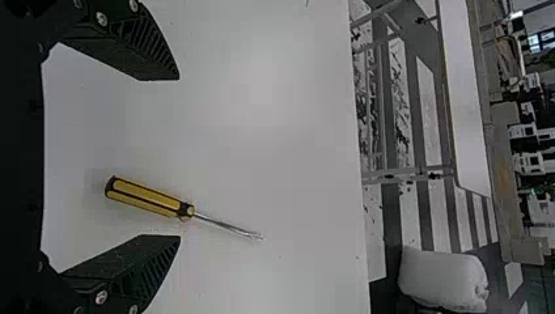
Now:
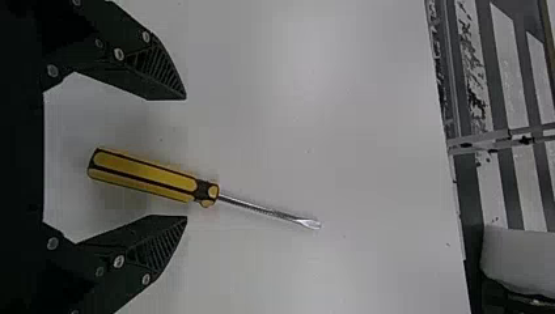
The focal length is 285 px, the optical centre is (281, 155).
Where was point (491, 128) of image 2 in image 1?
[413, 162]
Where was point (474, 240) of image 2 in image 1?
[396, 258]
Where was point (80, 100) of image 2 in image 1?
[102, 140]
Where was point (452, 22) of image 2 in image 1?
[385, 68]
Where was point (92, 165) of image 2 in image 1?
[111, 188]
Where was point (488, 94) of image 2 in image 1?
[412, 132]
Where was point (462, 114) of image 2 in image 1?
[389, 149]
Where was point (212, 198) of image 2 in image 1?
[189, 215]
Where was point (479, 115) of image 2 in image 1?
[404, 150]
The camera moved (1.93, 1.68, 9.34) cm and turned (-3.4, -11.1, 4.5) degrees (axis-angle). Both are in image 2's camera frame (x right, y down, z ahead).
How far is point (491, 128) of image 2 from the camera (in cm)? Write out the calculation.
Same point in image 1: (413, 162)
Lens distortion: small
Without the rotation = (413, 162) rotated by (3.4, 11.1, -4.5) degrees = (487, 131)
Disparity in x = 487 - 491 = -4 px, too small to triangulate
Depth ≈ 233.6 cm
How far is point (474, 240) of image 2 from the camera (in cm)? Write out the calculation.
Same point in image 1: (396, 258)
Lens distortion: small
Without the rotation = (396, 258) rotated by (3.4, 11.1, -4.5) degrees = (472, 237)
Disparity in y = 237 - 240 = -3 px, too small to triangulate
Depth ≈ 193.1 cm
